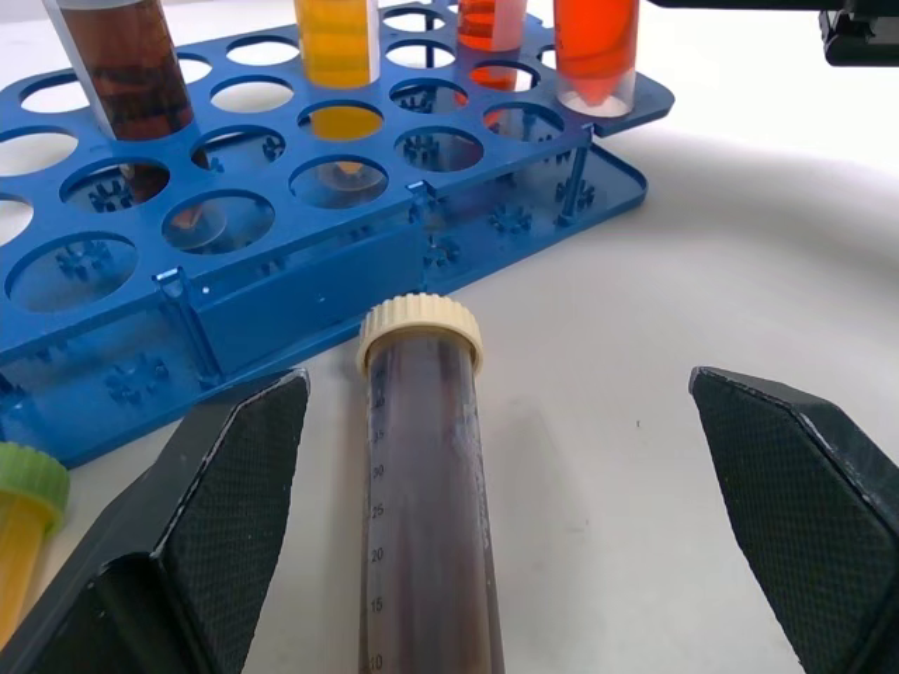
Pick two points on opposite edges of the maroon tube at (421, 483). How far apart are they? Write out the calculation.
Actual size ≈ 2.6 cm
Edge pixels: (367, 484), (484, 483)
Apparent size = √((484 − 367)² + (484 − 483)²) = 117 px
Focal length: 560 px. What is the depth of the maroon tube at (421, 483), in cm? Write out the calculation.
Distance from the camera = focal length × actual size / apparent size = 560 × 2.6 / 117 = 12.4 cm
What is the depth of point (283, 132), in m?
0.183
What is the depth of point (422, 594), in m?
0.104
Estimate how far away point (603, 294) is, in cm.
19.7
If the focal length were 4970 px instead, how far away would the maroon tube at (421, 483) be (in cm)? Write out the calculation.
Distance from the camera = focal length × actual size / apparent size = 4970 × 2.6 / 117 = 110.4 cm
